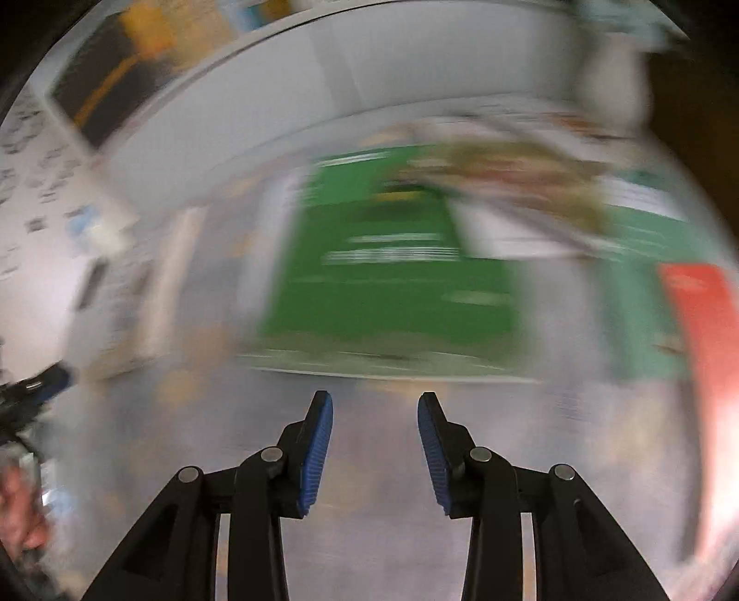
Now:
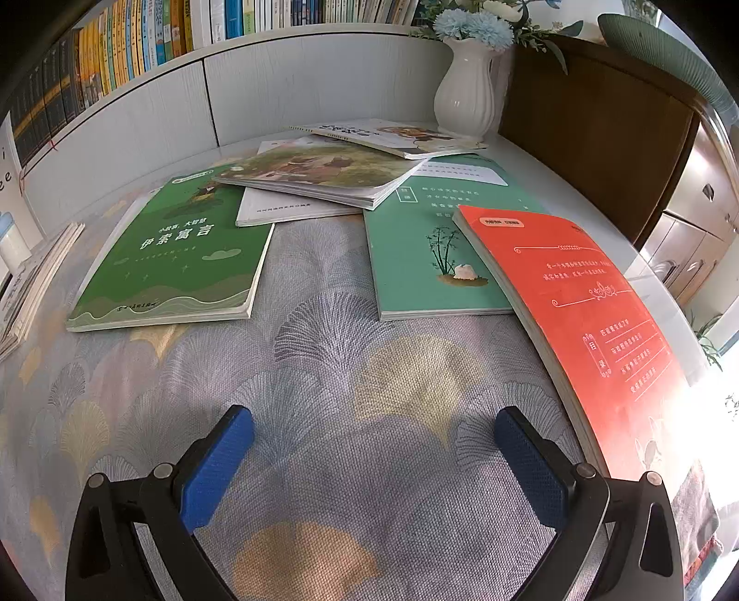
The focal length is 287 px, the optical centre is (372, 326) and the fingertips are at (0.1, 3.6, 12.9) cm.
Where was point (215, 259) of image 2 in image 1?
[468, 304]
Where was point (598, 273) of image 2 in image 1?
out of view
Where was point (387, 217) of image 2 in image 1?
[615, 268]
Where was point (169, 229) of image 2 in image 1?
[363, 242]
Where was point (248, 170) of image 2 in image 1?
[441, 169]
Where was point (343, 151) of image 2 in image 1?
[533, 153]
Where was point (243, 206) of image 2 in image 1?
[470, 228]
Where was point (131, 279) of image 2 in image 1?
[344, 312]
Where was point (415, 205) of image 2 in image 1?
[631, 254]
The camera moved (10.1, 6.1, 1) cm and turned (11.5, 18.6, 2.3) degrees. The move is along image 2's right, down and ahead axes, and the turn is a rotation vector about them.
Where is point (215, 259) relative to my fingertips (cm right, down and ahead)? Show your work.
Match in image 1: (468, 304)
Lens distortion: too large to triangulate
Estimated depth ≈ 15.4 cm
Right of the camera ≈ -9.7 cm
Down from the camera ≈ -4.1 cm
From the fingertips = (right, down, depth) - fingertips = (-9.7, -4.1, 15.4) - (0.1, 3.6, 12.9) = (-9.8, -7.7, 2.5) cm
Would closing now pinch that exact spot? no
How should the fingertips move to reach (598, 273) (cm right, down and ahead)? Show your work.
Match in image 1: out of view, so can't triangulate
Estimated depth ≈ 15.9 cm
Right of the camera ≈ 16.6 cm
Down from the camera ≈ -3.9 cm
From the fingertips = (right, down, depth) - fingertips = (16.6, -3.9, 15.9) - (0.1, 3.6, 12.9) = (16.5, -7.5, 3.0) cm
Would closing now pinch that exact spot? no
